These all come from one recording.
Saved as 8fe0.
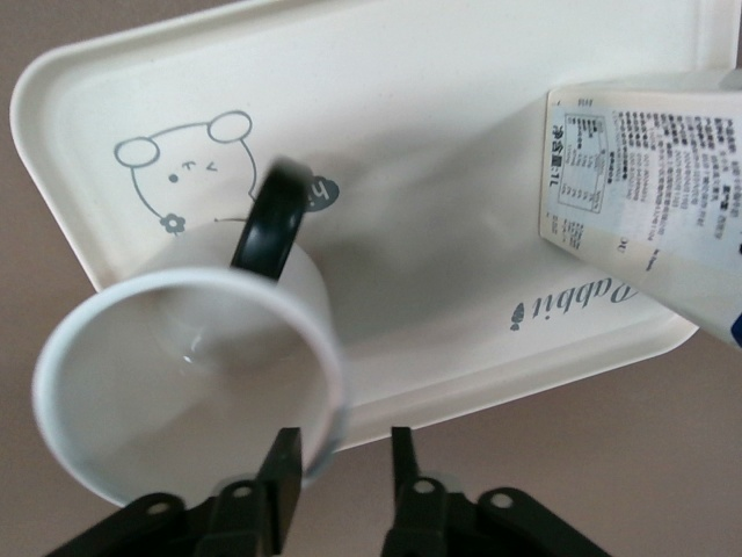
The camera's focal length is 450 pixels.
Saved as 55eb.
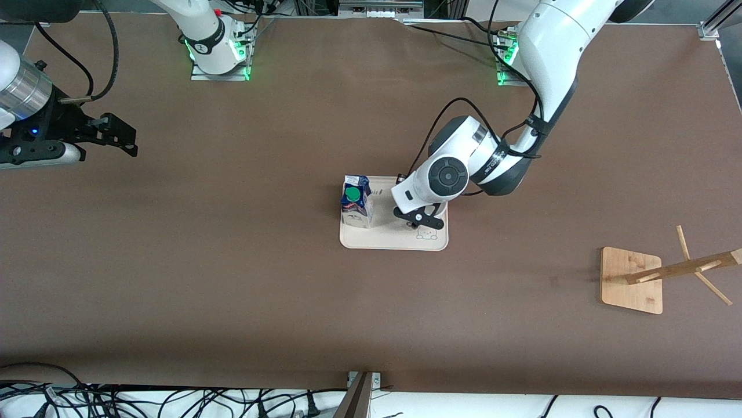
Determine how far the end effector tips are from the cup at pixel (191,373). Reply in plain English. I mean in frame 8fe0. My estimate: 93 millimeters.
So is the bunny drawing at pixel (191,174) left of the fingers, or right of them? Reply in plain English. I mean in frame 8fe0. Left!
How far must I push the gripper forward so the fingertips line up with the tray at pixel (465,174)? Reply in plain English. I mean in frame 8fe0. It's 60 millimeters.
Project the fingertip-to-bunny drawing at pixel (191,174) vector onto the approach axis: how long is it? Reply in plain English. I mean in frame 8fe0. The bunny drawing at pixel (191,174) is 41 millimeters ahead.
